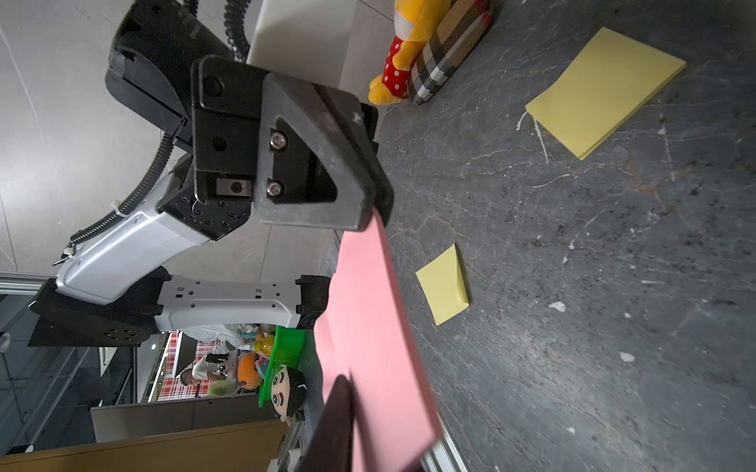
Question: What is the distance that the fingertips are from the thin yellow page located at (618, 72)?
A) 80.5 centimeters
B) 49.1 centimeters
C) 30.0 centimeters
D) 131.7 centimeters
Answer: C

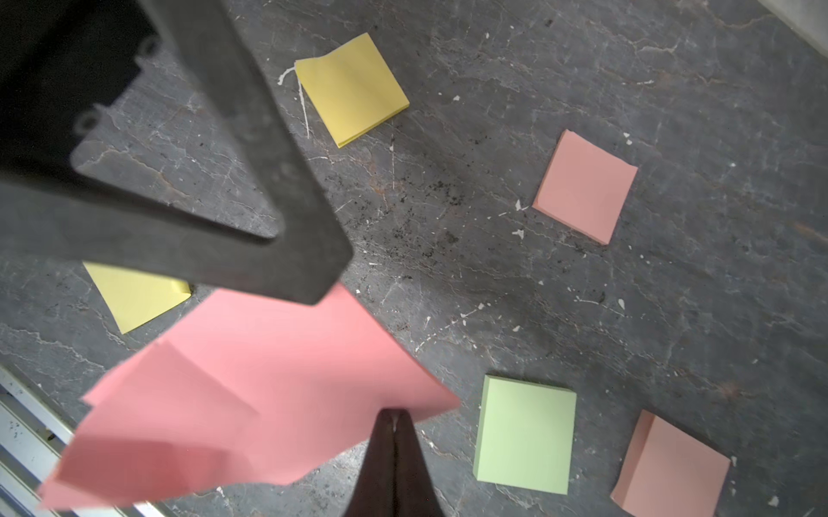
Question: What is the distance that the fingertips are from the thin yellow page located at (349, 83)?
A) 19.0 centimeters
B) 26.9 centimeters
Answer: B

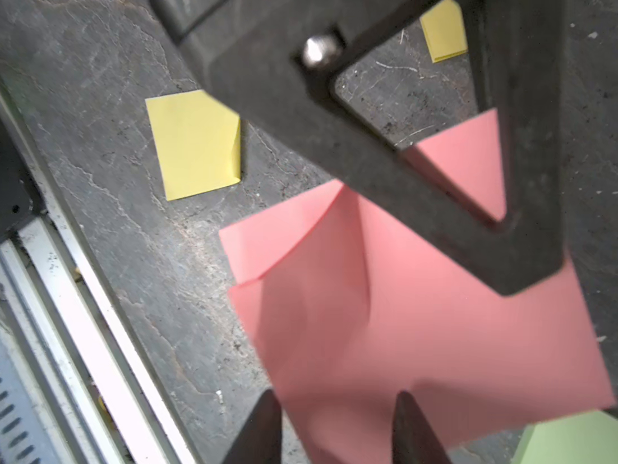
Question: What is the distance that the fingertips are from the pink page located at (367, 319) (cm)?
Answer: 2.2 centimeters

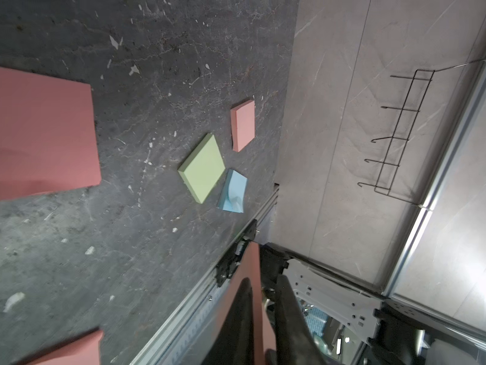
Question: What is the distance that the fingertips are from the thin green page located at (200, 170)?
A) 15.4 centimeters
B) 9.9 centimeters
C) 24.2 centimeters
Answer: C

